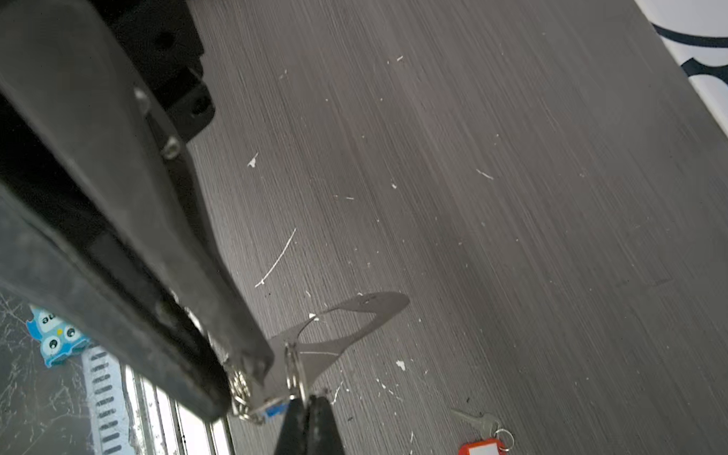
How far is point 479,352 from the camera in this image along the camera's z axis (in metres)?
0.426

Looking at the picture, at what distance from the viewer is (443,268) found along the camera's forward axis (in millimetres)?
441

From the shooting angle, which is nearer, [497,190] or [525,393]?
[525,393]

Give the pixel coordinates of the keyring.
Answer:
(373, 304)

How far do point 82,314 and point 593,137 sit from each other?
59.2 centimetres

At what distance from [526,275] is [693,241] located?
21.8 cm

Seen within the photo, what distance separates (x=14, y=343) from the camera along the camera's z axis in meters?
0.332

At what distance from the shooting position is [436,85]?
19.75 inches

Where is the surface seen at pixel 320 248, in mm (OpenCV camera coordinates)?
(-55, 22, 420)

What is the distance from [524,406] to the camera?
1.383ft

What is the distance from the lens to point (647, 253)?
49.3 cm

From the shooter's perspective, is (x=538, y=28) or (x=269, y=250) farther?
(x=538, y=28)

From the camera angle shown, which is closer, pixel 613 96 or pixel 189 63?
pixel 189 63

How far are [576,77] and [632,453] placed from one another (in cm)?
42.9

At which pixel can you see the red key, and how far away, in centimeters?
(482, 453), 39.9 centimeters

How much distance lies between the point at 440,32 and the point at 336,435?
551 mm

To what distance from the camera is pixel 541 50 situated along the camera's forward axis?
1.791ft

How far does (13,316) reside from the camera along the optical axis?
33.7 cm

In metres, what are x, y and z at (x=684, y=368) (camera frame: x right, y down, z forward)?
(0.346, 0.142, 0.465)
